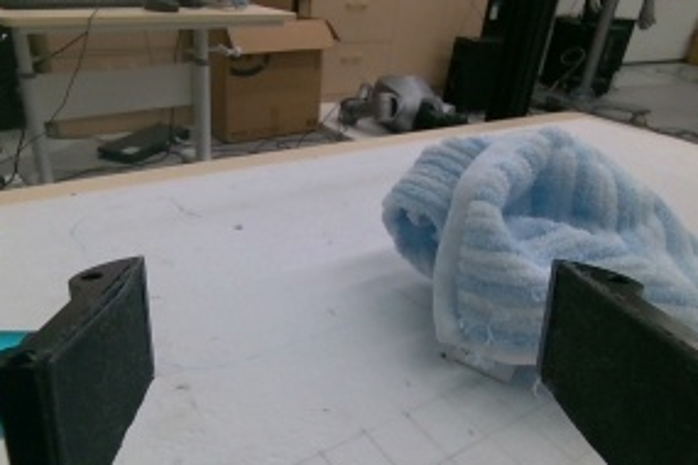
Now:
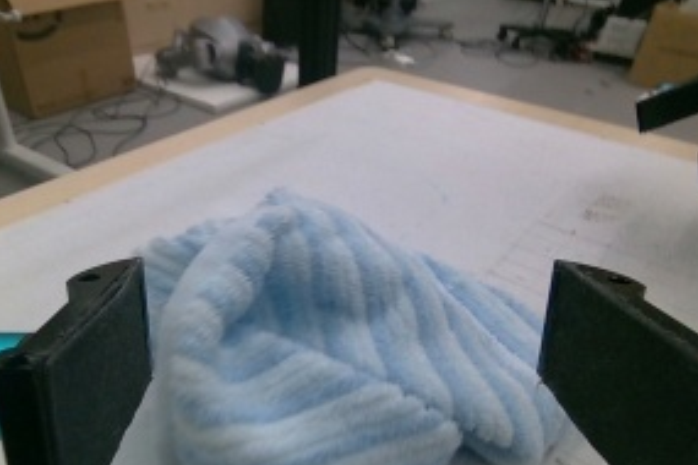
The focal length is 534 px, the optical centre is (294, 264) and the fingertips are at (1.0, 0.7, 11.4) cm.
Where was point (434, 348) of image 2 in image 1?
[680, 259]
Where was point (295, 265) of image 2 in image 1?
[563, 172]
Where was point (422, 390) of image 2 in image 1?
[669, 282]
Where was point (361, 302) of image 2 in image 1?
[614, 215]
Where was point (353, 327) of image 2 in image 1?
[603, 232]
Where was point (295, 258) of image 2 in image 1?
[565, 166]
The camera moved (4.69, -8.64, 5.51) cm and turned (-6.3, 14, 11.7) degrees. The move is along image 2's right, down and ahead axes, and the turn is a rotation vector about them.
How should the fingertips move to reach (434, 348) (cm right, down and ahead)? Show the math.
In image 1: (680, 259)
Lens distortion: small
Without the rotation = (680, 259) rotated by (6.3, -14, -11.7) degrees = (499, 147)
Disparity in y = 147 - 348 = -201 px
Pixels from centre = 147 - 264 = -117 px
Depth = (focal length · move down - pixels from centre · move ahead) / disparity = (534 · (-8.64) - (-117) · 5.51) / (-201) = (-4613.76 - (-644.67)) / (-201) = -3969.09 / (-201) = 19.7 cm
Right of the camera = (x - centre x) · depth / focal length = (434 - 294) · 19.7 / 534 = 5.2 cm
Down from the camera = (y - centre y) · depth / focal length = (348 - 264) · 19.7 / 534 = 3.1 cm
From the fingertips = (right, down, depth) - fingertips = (5.2, 3.1, 19.7) - (1.0, 0.7, 11.4) = (4.2, 2.4, 8.3) cm
Is that point where the fingertips would close? no
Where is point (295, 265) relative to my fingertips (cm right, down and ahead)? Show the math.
In image 1: (563, 172)
Lens distortion: small
Without the rotation = (563, 172) rotated by (6.3, -14, -11.7) degrees = (393, 83)
Disparity in y = 83 - 265 = -182 px
Pixels from centre = 83 - 264 = -181 px
Depth = (focal length · move down - pixels from centre · move ahead) / disparity = (534 · (-8.64) - (-181) · 5.51) / (-182) = (-4613.76 - (-997.31)) / (-182) = -3616.45 / (-182) = 19.9 cm
Right of the camera = (x - centre x) · depth / focal length = (295 - 294) · 19.9 / 534 = 0.0 cm
Down from the camera = (y - centre y) · depth / focal length = (265 - 264) · 19.9 / 534 = 0.0 cm
From the fingertips = (right, down, depth) - fingertips = (0.0, 0.0, 19.9) - (1.0, 0.7, 11.4) = (-1.0, -0.7, 8.5) cm
Is that point where the fingertips would close? no
